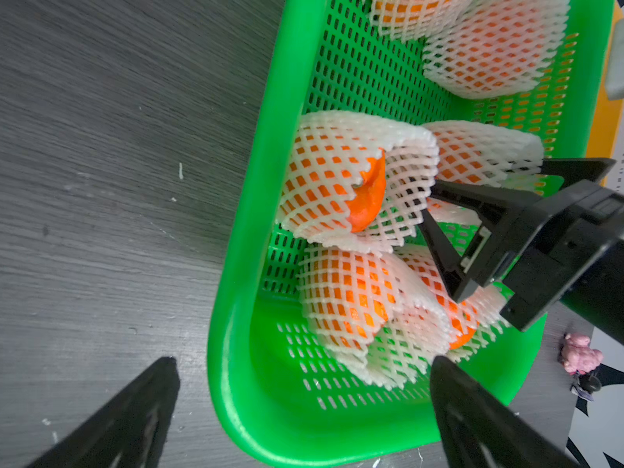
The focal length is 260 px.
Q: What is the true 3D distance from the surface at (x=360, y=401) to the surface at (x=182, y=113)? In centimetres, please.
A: It's about 19.4 centimetres.
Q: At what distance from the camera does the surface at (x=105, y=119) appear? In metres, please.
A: About 0.140 metres.
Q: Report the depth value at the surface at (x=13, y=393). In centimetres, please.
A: Looks like 13.6 centimetres.
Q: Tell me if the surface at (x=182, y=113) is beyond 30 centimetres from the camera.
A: no
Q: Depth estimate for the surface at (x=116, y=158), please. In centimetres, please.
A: 14.5 centimetres.
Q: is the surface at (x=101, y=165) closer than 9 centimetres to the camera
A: no
